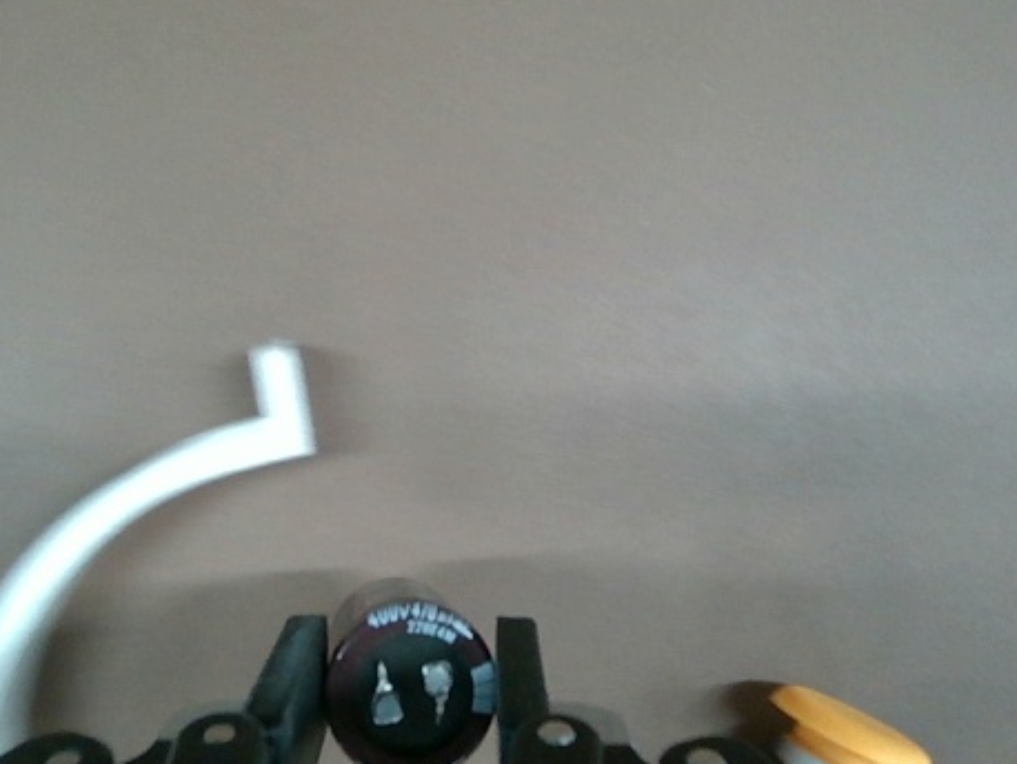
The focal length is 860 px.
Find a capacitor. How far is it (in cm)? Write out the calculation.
Pixel: (407, 680)
Edge pixels: (327, 679), (496, 679)
Size in pixels = 496 - 327 = 169 px
Actual size ≈ 2.7 cm
Depth = focal length · actual size / size in pixels = 860 · 2.7 / 169 = 13.7 cm
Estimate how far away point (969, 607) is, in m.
0.245
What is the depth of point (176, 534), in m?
0.212
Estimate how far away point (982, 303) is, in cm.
25.2
